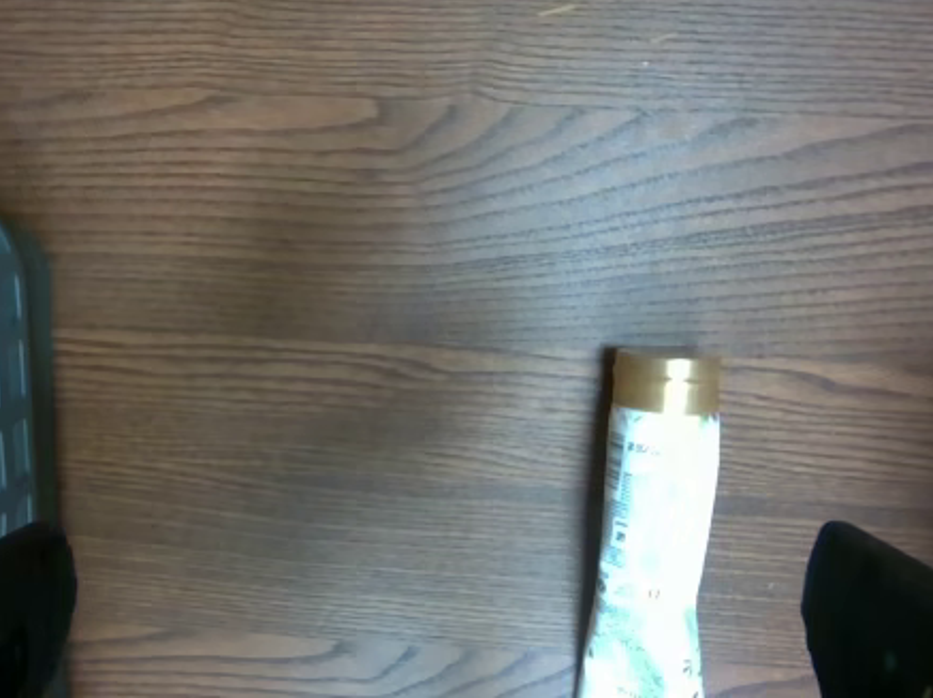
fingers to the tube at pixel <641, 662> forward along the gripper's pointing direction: 15 centimeters
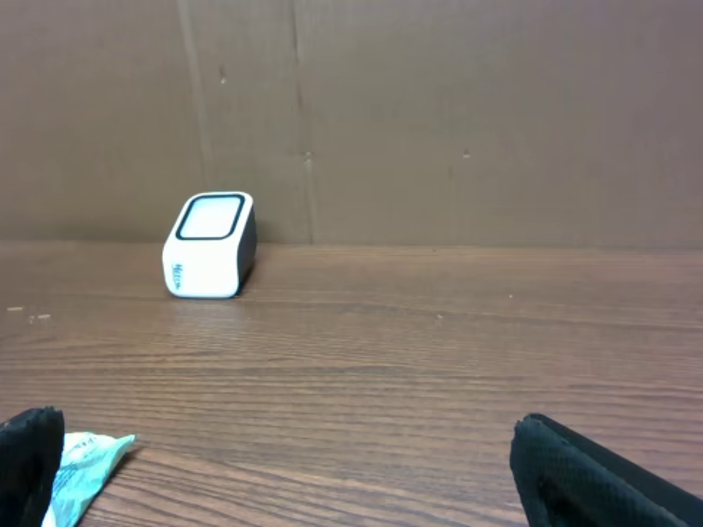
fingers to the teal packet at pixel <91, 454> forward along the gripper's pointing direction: 17 centimeters
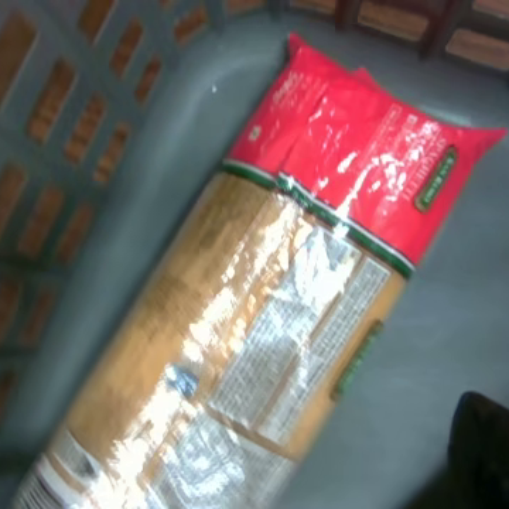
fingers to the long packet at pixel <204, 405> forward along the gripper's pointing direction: 5 centimeters
